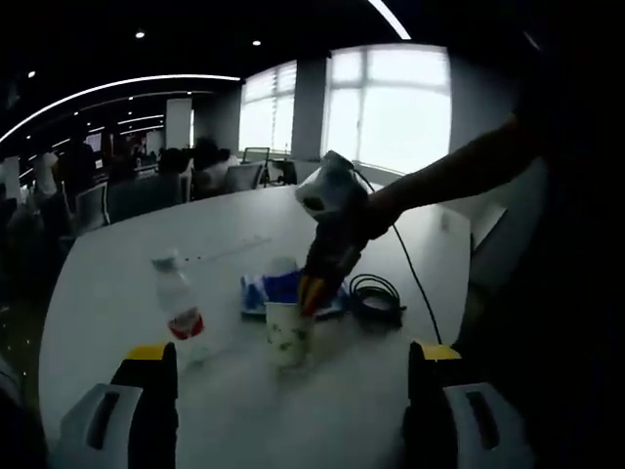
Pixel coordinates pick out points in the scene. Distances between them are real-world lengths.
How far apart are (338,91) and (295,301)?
302.8 cm

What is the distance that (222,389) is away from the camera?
0.22m

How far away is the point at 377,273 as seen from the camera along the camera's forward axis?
47.4cm

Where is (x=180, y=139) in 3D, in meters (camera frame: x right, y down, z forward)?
(-3.098, -2.651, 3.933)

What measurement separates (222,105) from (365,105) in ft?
12.54

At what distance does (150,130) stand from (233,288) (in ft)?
18.41

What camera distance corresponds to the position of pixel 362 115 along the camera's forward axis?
7.314ft

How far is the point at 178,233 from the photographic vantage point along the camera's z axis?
61.7cm

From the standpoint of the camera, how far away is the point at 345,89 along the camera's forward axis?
2210 millimetres

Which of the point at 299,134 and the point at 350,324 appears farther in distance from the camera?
the point at 299,134

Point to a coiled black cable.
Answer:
(376, 296)

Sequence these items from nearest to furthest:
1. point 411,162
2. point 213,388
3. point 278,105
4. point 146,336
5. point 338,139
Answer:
1. point 213,388
2. point 146,336
3. point 411,162
4. point 338,139
5. point 278,105

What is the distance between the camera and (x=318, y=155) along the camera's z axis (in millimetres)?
2905

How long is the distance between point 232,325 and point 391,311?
0.951 ft

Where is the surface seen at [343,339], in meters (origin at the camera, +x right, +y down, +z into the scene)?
(0.061, 0.152, 0.314)

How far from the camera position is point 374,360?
27.6 cm

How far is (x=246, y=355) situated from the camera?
0.28 metres

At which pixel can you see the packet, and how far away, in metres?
(273, 289), 0.390 metres

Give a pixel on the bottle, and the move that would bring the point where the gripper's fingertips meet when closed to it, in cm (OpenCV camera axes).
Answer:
[180,311], offset (-14.5, 2.5, 7.9)

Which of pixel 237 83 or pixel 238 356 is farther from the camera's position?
pixel 237 83
